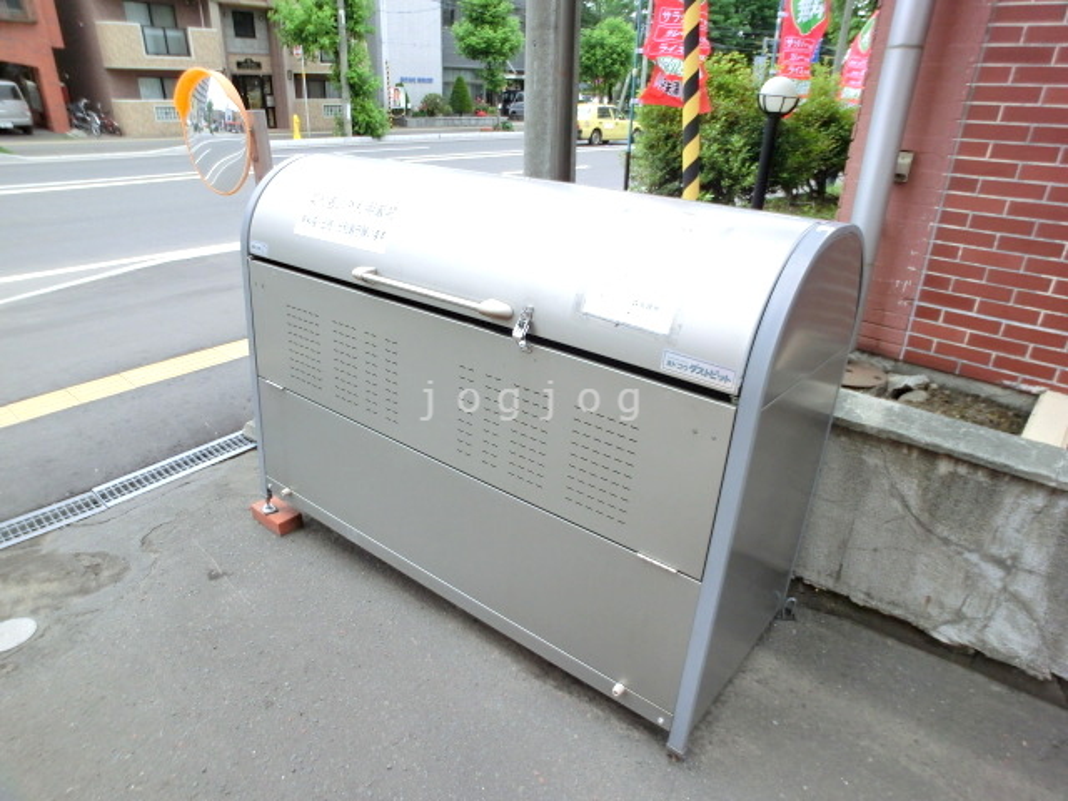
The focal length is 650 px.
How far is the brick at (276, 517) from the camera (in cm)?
278.9
